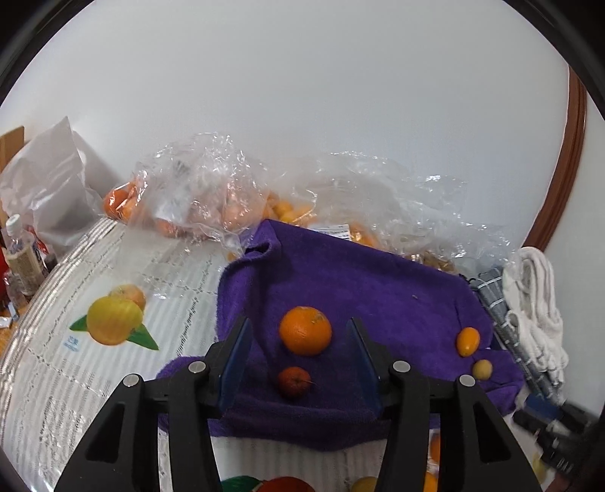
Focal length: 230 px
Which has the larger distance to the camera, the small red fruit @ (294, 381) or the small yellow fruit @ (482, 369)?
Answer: That would be the small yellow fruit.
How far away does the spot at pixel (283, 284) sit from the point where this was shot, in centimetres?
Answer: It's 23.6 centimetres away.
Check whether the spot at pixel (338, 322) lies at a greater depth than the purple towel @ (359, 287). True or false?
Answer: false
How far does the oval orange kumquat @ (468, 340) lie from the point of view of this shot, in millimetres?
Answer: I'd estimate 213 millimetres.
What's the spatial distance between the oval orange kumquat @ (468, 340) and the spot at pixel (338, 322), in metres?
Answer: approx 0.169 metres
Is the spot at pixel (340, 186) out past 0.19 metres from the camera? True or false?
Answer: true
